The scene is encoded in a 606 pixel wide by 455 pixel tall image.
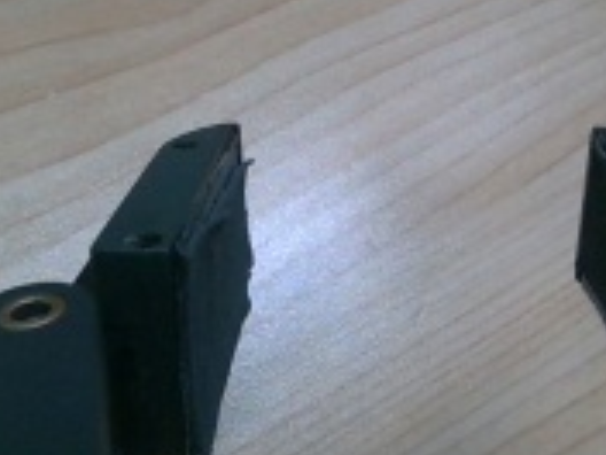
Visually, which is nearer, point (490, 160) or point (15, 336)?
point (15, 336)

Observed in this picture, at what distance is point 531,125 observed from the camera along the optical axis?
17.0 cm

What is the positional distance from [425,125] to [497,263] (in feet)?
0.11

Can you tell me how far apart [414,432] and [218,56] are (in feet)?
0.28

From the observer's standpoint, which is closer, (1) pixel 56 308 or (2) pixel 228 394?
(1) pixel 56 308

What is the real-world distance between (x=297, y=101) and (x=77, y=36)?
1.81 inches

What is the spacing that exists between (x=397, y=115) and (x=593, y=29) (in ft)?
0.23

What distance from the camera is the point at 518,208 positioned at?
0.16 m

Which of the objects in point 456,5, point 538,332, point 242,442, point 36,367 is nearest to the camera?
point 36,367

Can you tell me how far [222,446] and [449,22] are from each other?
0.11 metres

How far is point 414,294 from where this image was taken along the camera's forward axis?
14.3 cm

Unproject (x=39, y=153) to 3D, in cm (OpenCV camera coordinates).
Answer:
(-4.7, -1.4, 13.9)

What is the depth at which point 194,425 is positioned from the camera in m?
0.08

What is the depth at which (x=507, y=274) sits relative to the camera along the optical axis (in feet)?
0.49

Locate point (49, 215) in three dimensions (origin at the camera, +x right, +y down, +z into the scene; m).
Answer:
(-0.044, -0.002, 0.134)

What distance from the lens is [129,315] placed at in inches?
3.14

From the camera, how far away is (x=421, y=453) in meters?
0.13

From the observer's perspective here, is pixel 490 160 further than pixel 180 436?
Yes

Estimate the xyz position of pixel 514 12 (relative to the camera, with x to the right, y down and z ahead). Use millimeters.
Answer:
(55, -55, 186)

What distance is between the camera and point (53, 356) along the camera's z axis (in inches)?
2.76

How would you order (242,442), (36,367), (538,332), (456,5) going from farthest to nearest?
(456,5)
(538,332)
(242,442)
(36,367)

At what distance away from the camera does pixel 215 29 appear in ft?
0.53

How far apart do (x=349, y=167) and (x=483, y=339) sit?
0.04 metres
